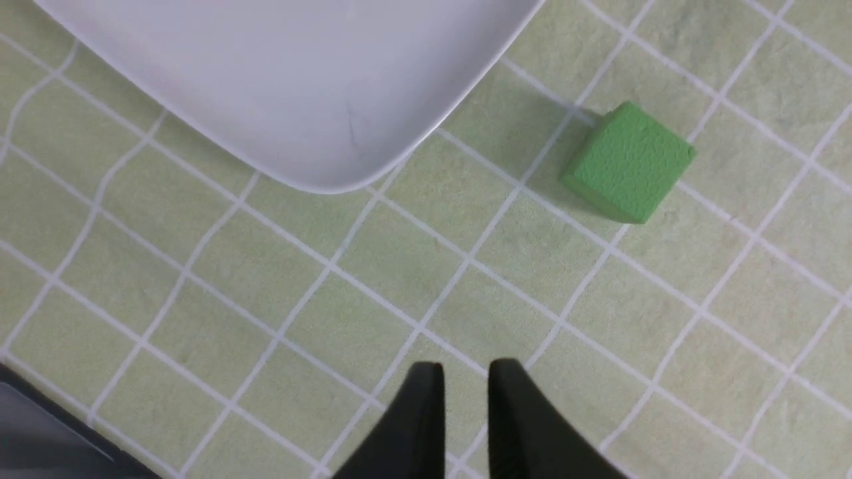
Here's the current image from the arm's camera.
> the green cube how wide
~3.7 cm.
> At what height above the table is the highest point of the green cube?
~3.5 cm.
